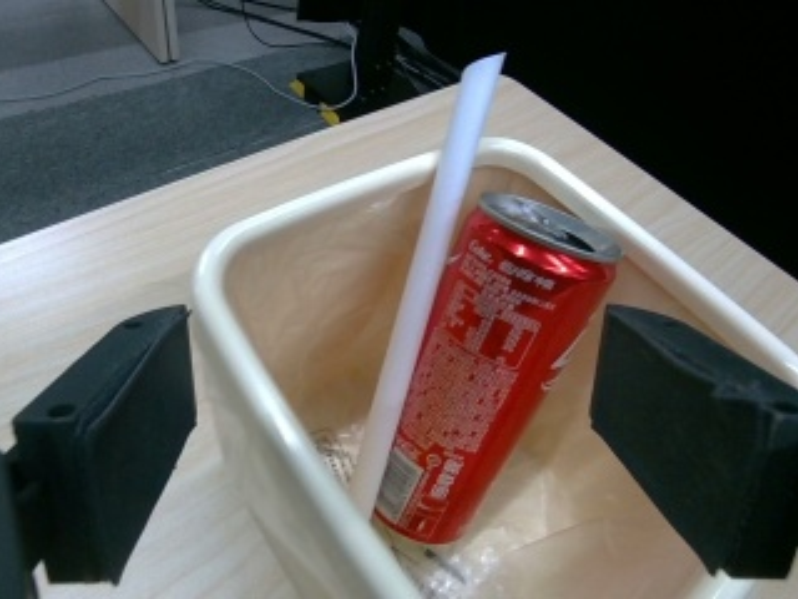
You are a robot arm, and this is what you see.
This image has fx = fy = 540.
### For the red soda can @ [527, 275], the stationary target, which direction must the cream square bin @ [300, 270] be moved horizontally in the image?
right

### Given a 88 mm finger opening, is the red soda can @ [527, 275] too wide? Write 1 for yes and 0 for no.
0

